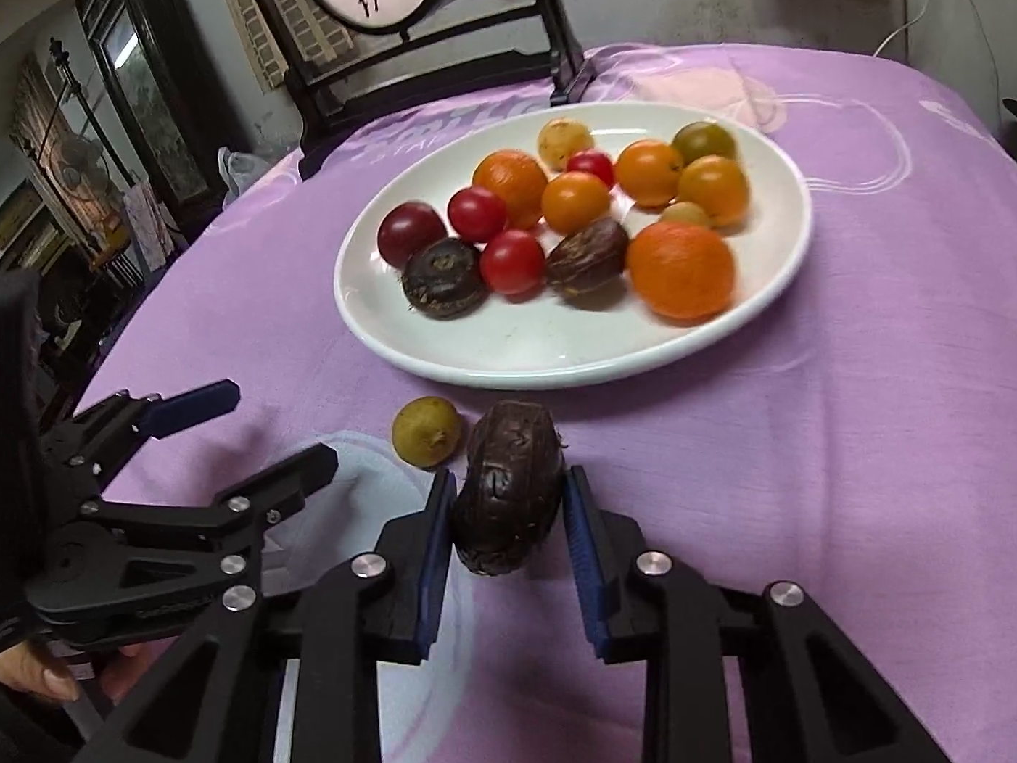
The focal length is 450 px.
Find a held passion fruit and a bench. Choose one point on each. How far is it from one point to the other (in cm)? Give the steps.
Held passion fruit: at (510, 487), depth: about 9.9 cm
Bench: at (881, 474), depth: about 10.8 cm
Difference across the image: about 12.4 cm
Depth difference = 10.8 - 9.9 = 0.9 cm
Total distance = sqrt(difference across the image^2 + depth difference^2) = sqrt(12.4^2 + 0.9^2) = 12.4 cm
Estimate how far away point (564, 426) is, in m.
0.166
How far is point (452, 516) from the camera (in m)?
0.104
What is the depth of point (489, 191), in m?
0.206
